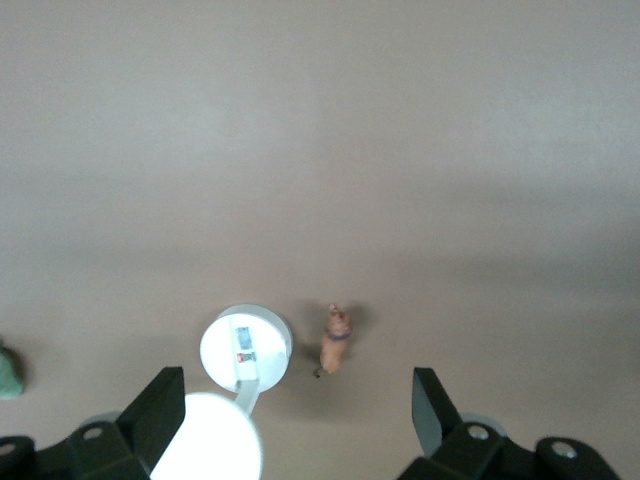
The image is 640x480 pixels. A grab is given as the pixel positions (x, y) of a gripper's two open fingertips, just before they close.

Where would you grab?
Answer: [[313, 332], [356, 347]]

